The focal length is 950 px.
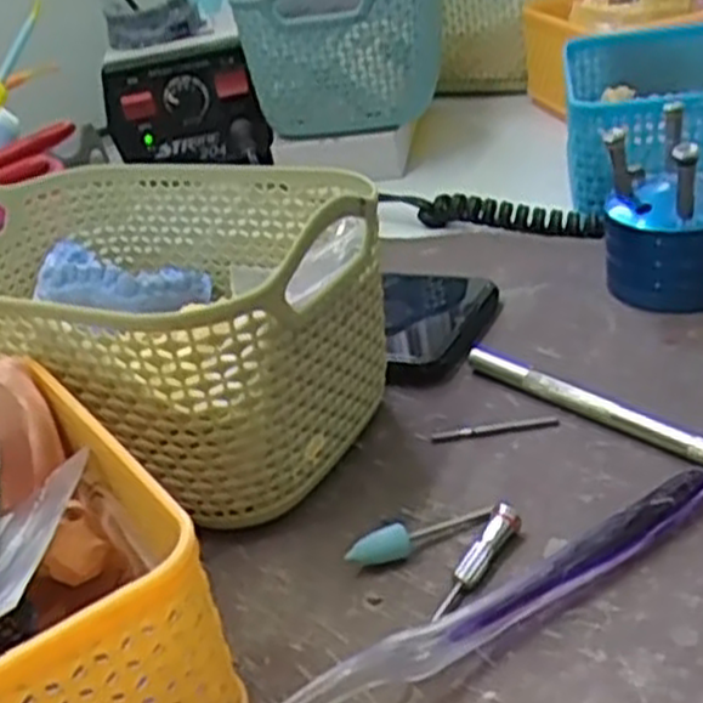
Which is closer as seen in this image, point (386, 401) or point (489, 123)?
point (386, 401)

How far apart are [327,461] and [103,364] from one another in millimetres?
79

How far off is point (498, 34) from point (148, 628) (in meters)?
0.552

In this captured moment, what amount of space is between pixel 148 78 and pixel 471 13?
0.760 feet

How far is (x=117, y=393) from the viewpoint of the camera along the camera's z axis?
0.277 meters

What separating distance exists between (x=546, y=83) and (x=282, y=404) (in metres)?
0.410

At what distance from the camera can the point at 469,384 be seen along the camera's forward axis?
0.358 m

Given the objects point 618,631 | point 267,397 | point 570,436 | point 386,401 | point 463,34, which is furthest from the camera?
point 463,34

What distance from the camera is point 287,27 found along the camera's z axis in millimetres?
523

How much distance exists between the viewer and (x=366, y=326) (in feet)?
1.031

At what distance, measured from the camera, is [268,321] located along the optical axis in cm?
26.3

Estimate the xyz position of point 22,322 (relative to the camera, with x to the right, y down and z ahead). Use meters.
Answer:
(-0.097, -0.009, 0.281)

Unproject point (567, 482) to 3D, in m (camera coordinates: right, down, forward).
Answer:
(0.069, 0.042, 0.298)

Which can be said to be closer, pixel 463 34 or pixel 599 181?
pixel 599 181

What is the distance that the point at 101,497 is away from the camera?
0.255m

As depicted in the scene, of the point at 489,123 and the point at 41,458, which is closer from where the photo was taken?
the point at 41,458

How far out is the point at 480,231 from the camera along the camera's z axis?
46.6cm

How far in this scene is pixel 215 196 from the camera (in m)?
0.369

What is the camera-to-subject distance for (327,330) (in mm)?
291

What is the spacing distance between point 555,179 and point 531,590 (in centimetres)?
32.2

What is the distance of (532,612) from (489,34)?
50.4cm

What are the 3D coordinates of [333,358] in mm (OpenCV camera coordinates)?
(-6, 2, 297)

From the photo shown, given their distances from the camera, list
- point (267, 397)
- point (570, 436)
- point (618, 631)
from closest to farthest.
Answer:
point (618, 631) < point (267, 397) < point (570, 436)
